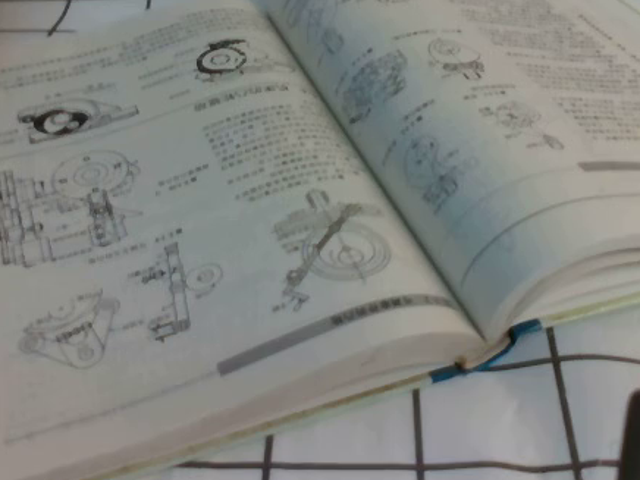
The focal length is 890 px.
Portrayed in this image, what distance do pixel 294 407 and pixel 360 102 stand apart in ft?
0.500

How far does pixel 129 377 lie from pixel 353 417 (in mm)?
75

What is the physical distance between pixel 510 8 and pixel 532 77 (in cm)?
8.5

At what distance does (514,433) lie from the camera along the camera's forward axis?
0.290 meters

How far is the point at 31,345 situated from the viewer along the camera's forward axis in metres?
0.311

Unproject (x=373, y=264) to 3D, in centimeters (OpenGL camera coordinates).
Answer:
(1.9, -0.9, -31.9)

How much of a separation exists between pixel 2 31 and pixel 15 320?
0.249m

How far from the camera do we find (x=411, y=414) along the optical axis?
29.7 centimetres

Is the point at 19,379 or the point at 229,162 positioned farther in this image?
the point at 229,162

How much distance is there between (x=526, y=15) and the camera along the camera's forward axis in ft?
1.489

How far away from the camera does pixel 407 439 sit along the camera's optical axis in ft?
0.952

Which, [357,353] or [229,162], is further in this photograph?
[229,162]

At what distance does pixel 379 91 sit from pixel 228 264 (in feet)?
0.359

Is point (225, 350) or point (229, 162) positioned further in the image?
point (229, 162)

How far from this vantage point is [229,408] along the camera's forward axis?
28.7 cm

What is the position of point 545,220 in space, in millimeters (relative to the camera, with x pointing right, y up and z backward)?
(78, 7, -308)

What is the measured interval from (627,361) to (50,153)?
0.251 metres

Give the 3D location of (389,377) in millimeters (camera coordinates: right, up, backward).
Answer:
(24, -47, -302)

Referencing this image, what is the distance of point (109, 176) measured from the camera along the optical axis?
1.229 ft

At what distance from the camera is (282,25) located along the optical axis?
46.6cm

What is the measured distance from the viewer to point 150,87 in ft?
1.382
